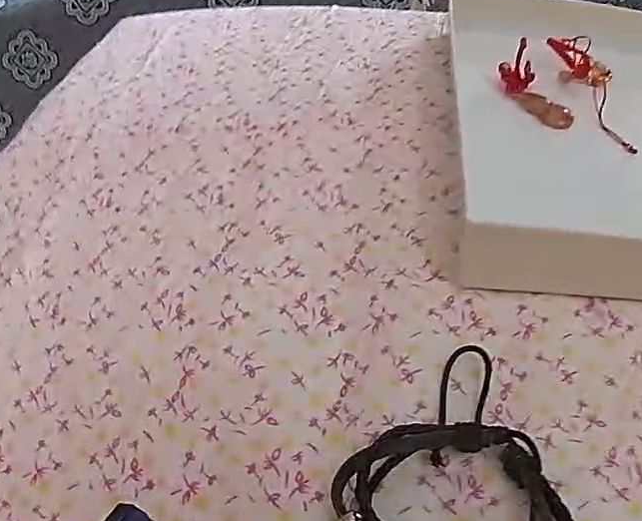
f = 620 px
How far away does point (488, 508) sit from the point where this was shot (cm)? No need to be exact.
about 17 centimetres
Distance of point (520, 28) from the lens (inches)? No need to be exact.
about 15 inches
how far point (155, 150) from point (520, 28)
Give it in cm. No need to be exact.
about 25 centimetres
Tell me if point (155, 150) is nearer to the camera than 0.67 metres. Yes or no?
yes
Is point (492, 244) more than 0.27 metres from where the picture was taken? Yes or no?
no
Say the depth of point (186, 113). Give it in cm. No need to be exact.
about 34 centimetres
